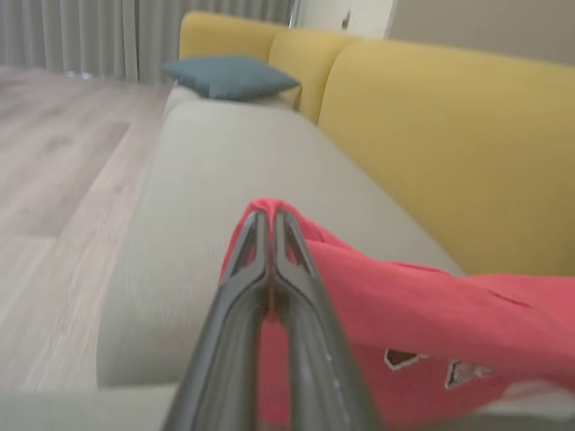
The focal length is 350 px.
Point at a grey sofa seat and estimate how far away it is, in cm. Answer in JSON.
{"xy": [226, 156], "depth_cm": 79.7}
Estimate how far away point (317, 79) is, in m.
1.48
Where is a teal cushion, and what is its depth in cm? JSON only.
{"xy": [229, 76], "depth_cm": 145.0}
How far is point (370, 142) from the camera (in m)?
1.00
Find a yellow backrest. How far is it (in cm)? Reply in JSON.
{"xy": [509, 156], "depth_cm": 55.9}
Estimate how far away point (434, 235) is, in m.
0.70
